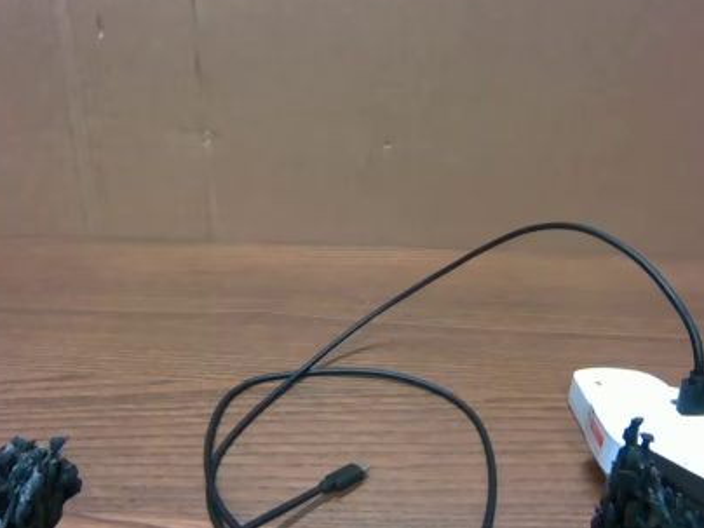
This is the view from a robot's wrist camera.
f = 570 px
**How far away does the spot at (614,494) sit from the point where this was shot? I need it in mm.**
95 millimeters

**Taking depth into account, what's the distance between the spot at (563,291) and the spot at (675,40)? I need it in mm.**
257 millimeters

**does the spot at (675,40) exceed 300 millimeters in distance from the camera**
yes

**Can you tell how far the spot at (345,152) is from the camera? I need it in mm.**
596 millimeters

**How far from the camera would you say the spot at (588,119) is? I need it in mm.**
569 millimeters

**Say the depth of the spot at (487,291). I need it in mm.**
544 millimeters

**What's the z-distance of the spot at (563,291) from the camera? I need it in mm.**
547 millimeters

